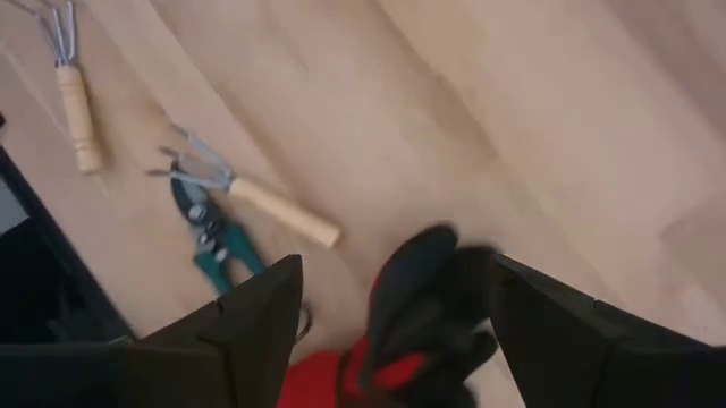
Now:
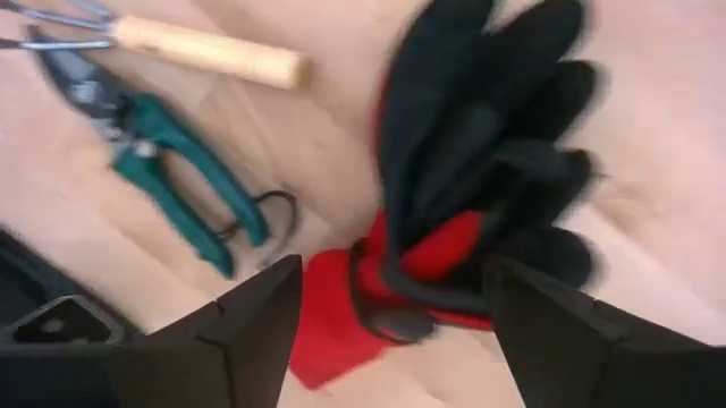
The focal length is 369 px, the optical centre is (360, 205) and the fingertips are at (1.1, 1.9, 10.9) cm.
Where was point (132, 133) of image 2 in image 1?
[216, 241]
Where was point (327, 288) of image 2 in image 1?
[321, 381]
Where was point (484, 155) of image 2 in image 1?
[432, 326]
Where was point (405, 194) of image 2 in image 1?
[383, 334]
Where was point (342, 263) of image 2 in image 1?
[333, 363]
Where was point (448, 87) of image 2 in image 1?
[419, 286]
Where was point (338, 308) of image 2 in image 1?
[326, 396]
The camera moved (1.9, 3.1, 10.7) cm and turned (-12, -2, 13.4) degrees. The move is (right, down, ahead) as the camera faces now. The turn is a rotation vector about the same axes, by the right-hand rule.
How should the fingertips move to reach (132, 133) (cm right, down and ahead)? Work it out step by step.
Same point in image 1: (216, 241)
Lens distortion: small
With the camera's turn undone = (216, 241) rotated by (12, 2, -13.4) degrees = (235, 195)
Parallax in x = 235 - 132 = 103 px
Pixels from centre = 235 - 360 = -125 px
Depth = (focal length * move right - pixels from centre * move ahead) / parallax = (369 * 1.9 - (-125) * 10.7) / 103 = (701.1 - (-1337.5)) / 103 = 2038.6 / 103 = 19.8 cm
Right of the camera ≈ -12.4 cm
Down from the camera ≈ -3.9 cm
Offset = (right, down, depth) - fingertips = (-12.4, -3.9, 19.8) - (1.1, 1.9, 10.9) = (-13.5, -5.8, 8.9) cm
Would the fingertips close on that exact spot? no
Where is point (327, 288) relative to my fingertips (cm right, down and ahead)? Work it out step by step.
Same point in image 1: (321, 381)
Lens distortion: small
With the camera's turn undone = (321, 381) rotated by (12, 2, -13.4) degrees = (366, 296)
Parallax in x = 366 - 327 = 39 px
Pixels from centre = 366 - 360 = 6 px
Depth = (focal length * move right - pixels from centre * move ahead) / parallax = (369 * 1.9 - 6 * 10.7) / 39 = (701.1 - 64.2) / 39 = 636.9 / 39 = 16.3 cm
Right of the camera = (x - centre x) * depth / focal length = (327 - 360) * 16.3 / 369 = -1.5 cm
Down from the camera = (y - centre y) * depth / focal length = (288 - 205) * 16.3 / 369 = 3.7 cm
Offset = (right, down, depth) - fingertips = (-1.5, 3.7, 16.3) - (1.1, 1.9, 10.9) = (-2.6, 1.8, 5.4) cm
Would the fingertips close on that exact spot? no
